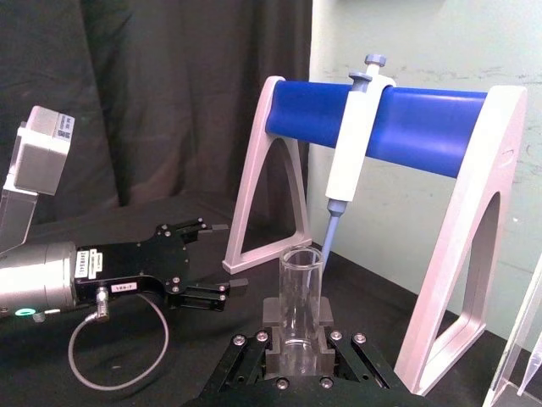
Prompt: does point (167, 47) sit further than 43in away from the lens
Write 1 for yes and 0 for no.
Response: 0

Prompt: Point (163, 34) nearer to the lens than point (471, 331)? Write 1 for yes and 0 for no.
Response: 0

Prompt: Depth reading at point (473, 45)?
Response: I'd say 23in.

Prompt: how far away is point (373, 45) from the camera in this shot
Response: Its depth is about 28in.

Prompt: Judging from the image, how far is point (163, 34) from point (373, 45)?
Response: 17in

